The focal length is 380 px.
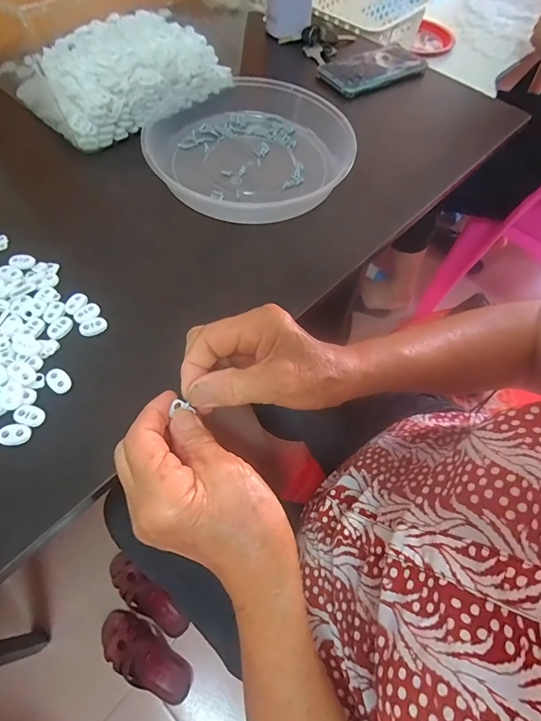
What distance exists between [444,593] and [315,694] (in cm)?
8.6

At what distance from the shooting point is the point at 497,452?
0.237 m

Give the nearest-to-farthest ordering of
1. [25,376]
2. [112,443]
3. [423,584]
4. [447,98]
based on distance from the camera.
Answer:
[423,584]
[25,376]
[112,443]
[447,98]

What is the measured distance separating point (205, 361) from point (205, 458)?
0.065 meters

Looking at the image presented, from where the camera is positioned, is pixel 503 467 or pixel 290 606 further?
pixel 503 467

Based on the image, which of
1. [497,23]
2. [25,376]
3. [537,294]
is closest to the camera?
[25,376]

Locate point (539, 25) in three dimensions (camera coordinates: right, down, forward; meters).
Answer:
(0.569, -0.709, 0.813)

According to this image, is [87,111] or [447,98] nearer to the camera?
[87,111]

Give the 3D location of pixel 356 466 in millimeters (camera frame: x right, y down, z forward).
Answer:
(82, 100, 366)

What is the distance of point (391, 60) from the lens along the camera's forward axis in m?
0.593

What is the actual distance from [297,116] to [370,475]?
453 millimetres

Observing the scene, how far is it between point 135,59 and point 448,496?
56.7 cm

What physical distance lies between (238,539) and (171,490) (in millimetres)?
41

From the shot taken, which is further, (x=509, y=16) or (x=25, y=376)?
(x=509, y=16)

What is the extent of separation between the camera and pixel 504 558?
19.6 centimetres

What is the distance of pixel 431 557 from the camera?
22.9 centimetres

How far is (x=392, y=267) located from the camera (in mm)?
1171

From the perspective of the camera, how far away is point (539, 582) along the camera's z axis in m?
0.176

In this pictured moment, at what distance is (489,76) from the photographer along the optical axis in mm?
844

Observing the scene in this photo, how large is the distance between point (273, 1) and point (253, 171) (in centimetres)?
36.9

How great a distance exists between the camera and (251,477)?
211 mm

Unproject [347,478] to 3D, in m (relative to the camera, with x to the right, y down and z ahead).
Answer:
(0.072, 0.110, 0.359)

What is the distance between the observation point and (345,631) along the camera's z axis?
0.951 ft
